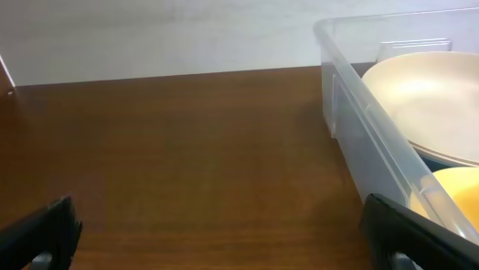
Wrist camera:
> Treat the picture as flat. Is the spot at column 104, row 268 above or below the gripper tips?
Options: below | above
below
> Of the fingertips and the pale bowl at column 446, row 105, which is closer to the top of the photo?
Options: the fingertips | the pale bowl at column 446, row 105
the pale bowl at column 446, row 105
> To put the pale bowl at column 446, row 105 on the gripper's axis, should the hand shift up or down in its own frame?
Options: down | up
down
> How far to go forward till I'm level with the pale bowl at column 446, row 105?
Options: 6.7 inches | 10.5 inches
10.5 inches
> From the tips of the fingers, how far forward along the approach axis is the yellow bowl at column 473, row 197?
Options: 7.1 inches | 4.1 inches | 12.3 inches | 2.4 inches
4.1 inches
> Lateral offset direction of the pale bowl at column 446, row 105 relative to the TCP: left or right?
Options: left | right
right
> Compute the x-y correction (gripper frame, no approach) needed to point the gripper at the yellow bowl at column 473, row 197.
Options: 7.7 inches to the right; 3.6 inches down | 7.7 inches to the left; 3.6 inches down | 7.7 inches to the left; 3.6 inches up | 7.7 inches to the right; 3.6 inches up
7.7 inches to the right; 3.6 inches down
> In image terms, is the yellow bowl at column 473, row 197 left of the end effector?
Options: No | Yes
No
